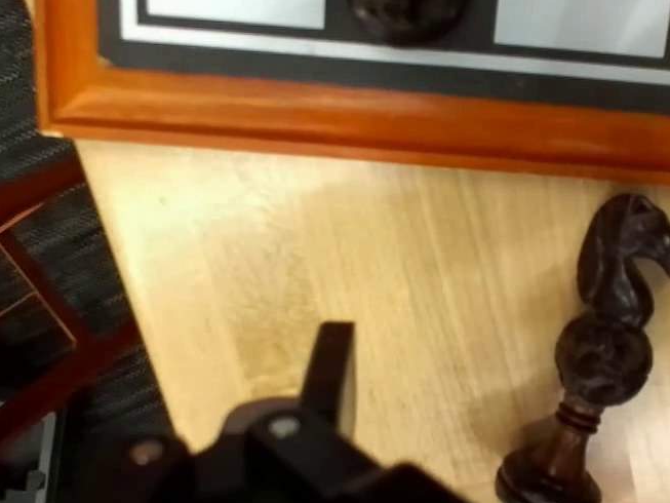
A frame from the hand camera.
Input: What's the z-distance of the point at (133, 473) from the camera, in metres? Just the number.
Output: 0.104
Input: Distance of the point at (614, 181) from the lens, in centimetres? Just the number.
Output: 19.7
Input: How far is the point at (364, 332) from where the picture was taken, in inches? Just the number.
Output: 8.5
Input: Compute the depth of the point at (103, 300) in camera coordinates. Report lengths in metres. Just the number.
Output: 1.327
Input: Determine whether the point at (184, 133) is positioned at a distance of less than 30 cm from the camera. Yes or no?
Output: Yes.
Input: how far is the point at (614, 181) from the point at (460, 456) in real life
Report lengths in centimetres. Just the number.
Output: 9.3
